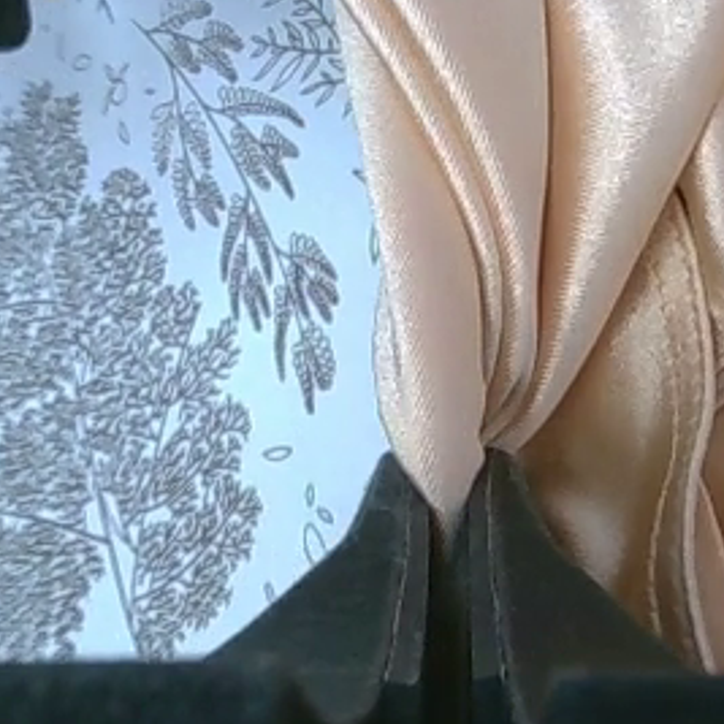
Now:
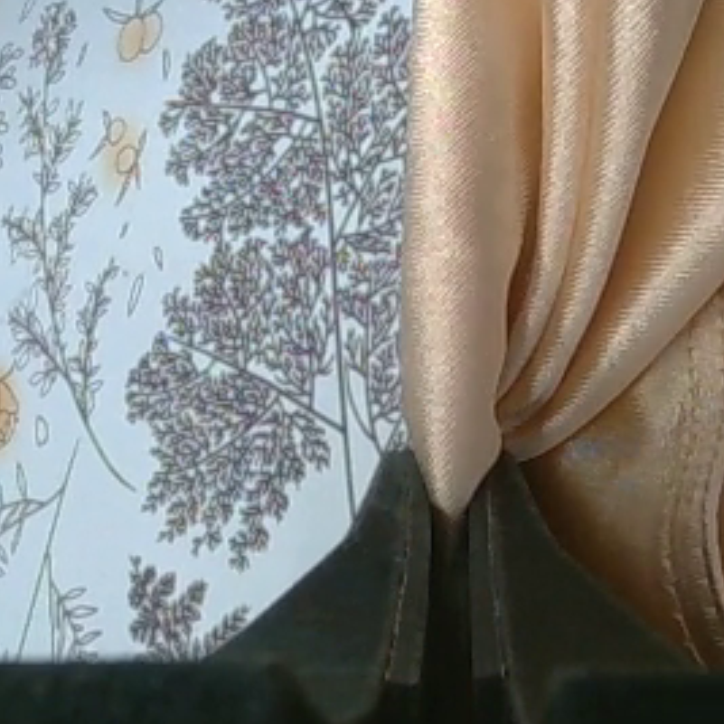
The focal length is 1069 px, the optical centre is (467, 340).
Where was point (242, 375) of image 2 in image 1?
[37, 523]
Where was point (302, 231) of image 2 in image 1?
[57, 393]
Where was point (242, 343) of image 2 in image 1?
[33, 496]
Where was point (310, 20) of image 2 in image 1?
[36, 225]
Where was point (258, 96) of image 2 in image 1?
[12, 295]
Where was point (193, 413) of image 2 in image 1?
[10, 566]
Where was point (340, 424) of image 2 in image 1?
[105, 538]
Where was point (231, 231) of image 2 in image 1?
[12, 409]
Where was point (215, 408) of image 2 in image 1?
[23, 556]
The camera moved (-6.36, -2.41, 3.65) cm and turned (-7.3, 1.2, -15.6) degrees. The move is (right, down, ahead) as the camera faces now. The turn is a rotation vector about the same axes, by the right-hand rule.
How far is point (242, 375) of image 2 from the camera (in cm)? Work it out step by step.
Same point in image 1: (37, 523)
Lens distortion: small
Without the rotation = (37, 523) rotated by (7.3, -1.2, 15.6) degrees = (-1, 263)
Disparity in x = -1 - 242 = -243 px
Pixels from centre = -1 - 467 = -468 px
Depth = (focal length × move right - pixels from centre × move ahead) / disparity = (1069 × (-6.36) - (-468) × 3.65) / (-243) = (-6798.84 - (-1708.2)) / (-243) = -5090.64 / (-243) = 20.9 cm
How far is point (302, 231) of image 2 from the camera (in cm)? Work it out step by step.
Same point in image 1: (57, 393)
Lens distortion: small
Without the rotation = (57, 393) rotated by (7.3, -1.2, 15.6) degrees = (47, 141)
Disparity in x = 47 - 302 = -255 px
Pixels from centre = 47 - 467 = -420 px
Depth = (focal length × move right - pixels from centre × move ahead) / disparity = (1069 × (-6.36) - (-420) × 3.65) / (-255) = (-6798.84 - (-1533)) / (-255) = -5265.84 / (-255) = 20.7 cm
